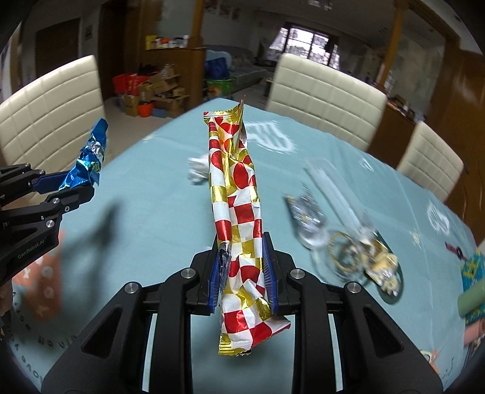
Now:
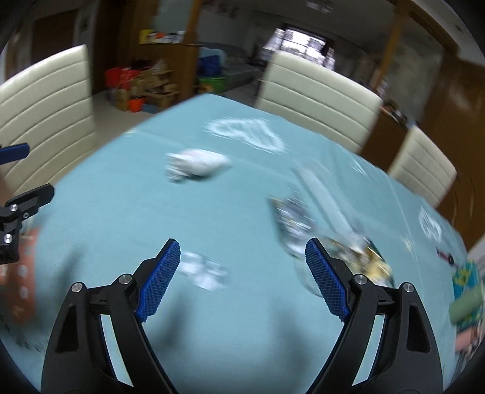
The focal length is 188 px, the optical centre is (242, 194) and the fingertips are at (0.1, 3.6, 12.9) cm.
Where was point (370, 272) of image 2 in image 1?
[378, 263]
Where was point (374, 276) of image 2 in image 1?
[381, 266]
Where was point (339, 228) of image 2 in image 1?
[348, 222]
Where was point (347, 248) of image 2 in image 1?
[356, 241]
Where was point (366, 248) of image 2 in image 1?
[375, 240]
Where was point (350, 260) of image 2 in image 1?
[358, 252]
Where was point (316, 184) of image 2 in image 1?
[326, 182]
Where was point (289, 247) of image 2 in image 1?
[305, 241]
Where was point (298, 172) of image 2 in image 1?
[308, 170]
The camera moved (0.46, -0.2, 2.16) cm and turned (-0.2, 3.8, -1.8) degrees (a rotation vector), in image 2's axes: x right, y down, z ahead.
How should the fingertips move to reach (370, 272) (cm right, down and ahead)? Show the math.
In image 1: (378, 263)
Lens distortion: too large to triangulate
Depth by eye ≈ 18.2 cm
Right of the camera ≈ 16.3 cm
Down from the camera ≈ 10.0 cm
Offset = (right, down, depth) - fingertips = (16.3, 10.0, 18.2) - (0.1, 3.6, 12.9) = (16.2, 6.4, 5.3) cm
Between the fingers? no
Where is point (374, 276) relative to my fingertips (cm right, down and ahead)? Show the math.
In image 1: (381, 266)
Lens distortion: too large to triangulate
Depth by eye ≈ 18.0 cm
Right of the camera ≈ 17.1 cm
Down from the camera ≈ 10.6 cm
Offset = (right, down, depth) - fingertips = (17.1, 10.6, 18.0) - (0.1, 3.6, 12.9) = (17.0, 7.0, 5.1) cm
Between the fingers? no
